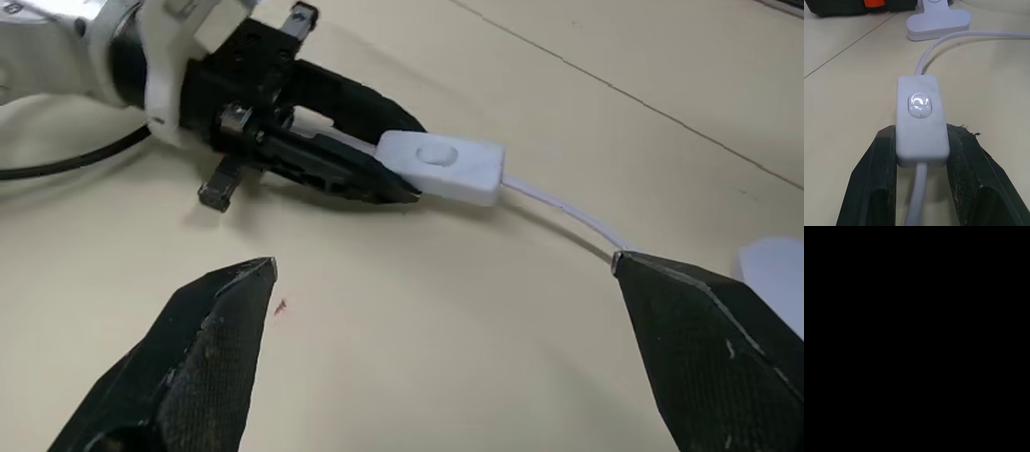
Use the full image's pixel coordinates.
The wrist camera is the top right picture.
**Find the distance between the switch @ x=919, y=115 and the camera.**
0.085 m

**Would you say the surface at x=883, y=29 sits under 0.39 m away from the camera? (Y/N)**
Y

**distance from camera to the surface at x=899, y=86?**
0.099 m

**Estimate the distance between the camera and the surface at x=909, y=126.**
0.083 m

